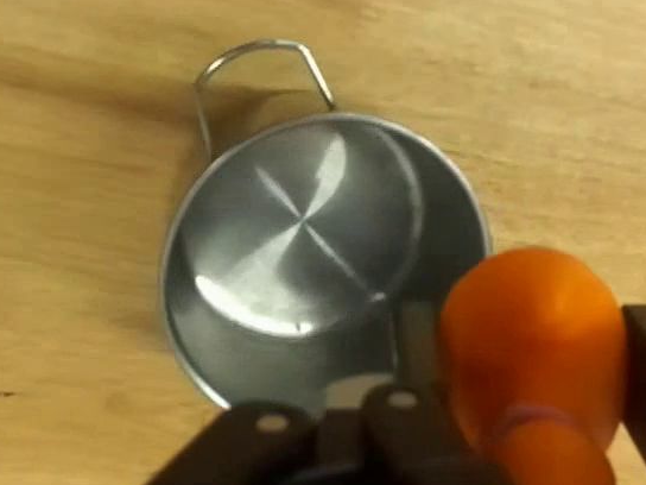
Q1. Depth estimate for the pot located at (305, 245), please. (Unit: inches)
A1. The pot located at (305, 245) sits about 11.4 in away.

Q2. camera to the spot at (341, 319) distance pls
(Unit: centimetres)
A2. Roughly 29.9 cm.

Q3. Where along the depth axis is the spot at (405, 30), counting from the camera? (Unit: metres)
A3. About 0.289 m.

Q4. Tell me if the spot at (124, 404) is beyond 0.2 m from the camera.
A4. yes

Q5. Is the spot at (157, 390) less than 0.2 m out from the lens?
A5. no

